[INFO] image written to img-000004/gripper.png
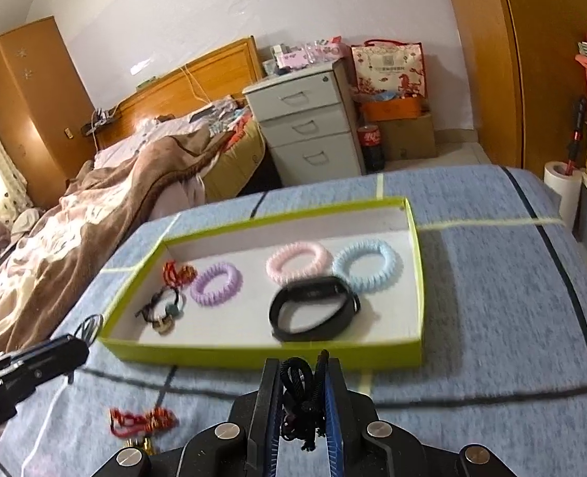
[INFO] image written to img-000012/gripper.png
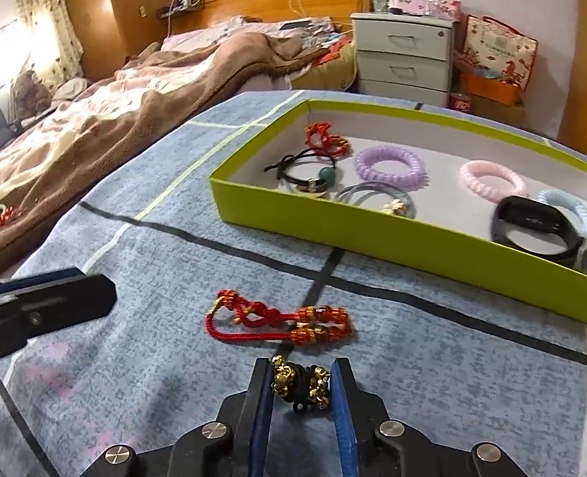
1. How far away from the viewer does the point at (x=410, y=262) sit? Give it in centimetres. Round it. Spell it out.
Sixteen centimetres
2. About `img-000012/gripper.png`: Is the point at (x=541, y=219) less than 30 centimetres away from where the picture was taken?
Yes
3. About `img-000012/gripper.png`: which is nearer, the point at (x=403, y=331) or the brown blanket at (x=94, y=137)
The point at (x=403, y=331)
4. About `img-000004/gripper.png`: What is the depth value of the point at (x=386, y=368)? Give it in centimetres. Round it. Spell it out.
Eighteen centimetres
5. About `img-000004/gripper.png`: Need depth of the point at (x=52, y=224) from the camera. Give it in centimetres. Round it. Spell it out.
One hundred twenty-nine centimetres
